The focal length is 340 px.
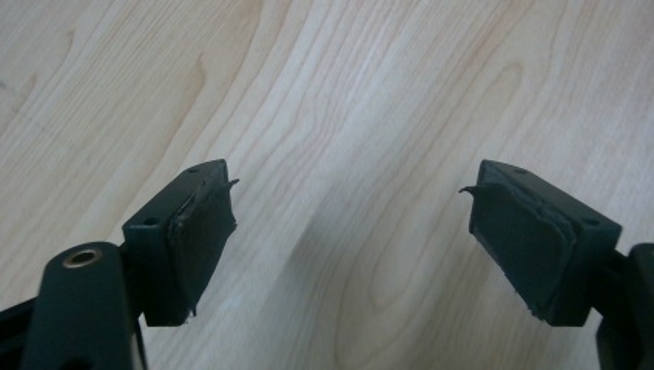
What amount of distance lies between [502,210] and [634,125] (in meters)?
0.074

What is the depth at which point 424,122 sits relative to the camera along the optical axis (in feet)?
0.443

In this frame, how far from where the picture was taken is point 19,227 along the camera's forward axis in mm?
165

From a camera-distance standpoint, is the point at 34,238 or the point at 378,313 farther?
the point at 34,238

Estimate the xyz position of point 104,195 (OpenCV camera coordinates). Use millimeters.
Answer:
(-107, 5, 160)

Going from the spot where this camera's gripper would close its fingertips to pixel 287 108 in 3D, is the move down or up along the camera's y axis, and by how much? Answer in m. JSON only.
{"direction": "up", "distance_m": 0.036}

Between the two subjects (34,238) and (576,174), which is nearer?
(576,174)

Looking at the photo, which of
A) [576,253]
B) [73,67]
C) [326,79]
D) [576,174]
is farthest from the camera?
[73,67]

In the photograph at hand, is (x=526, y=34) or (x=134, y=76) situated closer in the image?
(x=526, y=34)

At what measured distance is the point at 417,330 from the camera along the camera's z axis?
117mm

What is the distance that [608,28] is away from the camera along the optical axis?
0.129 meters

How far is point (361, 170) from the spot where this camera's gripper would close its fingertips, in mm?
25

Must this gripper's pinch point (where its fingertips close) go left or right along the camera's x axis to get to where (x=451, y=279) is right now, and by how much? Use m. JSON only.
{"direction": "right", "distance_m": 0.034}

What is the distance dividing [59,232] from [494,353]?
7.61 inches

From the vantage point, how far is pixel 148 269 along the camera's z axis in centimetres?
7.0

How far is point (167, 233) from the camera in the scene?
0.069 m

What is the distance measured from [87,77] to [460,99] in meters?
0.197

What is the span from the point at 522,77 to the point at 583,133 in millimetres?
31

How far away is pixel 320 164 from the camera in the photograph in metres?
0.140

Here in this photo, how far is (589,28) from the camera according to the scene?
0.131 metres

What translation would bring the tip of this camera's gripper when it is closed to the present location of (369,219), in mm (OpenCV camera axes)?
(6, 11, 18)

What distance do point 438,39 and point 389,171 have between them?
0.209 feet

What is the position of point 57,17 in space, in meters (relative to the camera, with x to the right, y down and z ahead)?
(-0.169, -0.105, 0.208)

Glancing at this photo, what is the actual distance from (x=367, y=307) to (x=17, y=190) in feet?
0.615

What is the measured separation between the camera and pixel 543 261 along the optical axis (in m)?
0.073

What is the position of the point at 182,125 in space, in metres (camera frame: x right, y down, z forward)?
(-0.070, -0.029, 0.161)

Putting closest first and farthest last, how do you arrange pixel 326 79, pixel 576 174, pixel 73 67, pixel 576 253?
pixel 576 253
pixel 576 174
pixel 326 79
pixel 73 67
